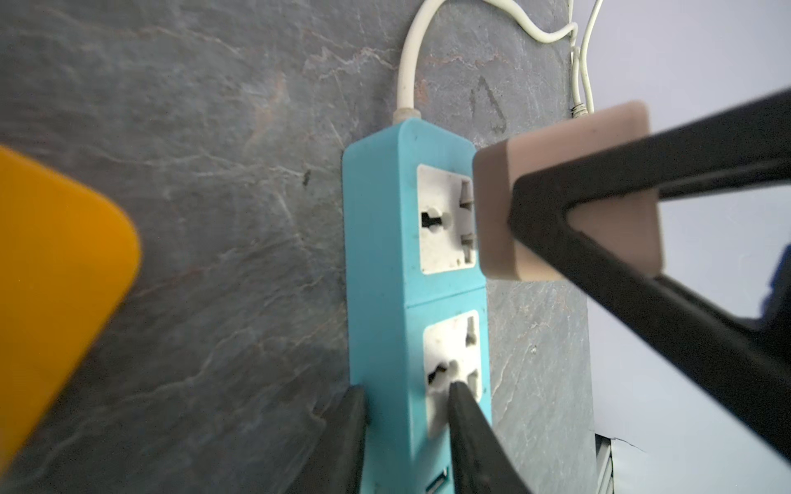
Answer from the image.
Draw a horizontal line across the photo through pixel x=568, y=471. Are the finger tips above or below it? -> above
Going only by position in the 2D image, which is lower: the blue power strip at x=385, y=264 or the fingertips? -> the fingertips
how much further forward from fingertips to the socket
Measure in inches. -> 1.2 inches
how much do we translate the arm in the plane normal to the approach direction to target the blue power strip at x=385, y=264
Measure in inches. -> left: 0.1 inches and up: 1.7 inches
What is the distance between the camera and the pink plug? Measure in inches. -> 2.7 inches
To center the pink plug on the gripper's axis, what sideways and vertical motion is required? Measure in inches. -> right: 2.0 inches and up: 3.1 inches
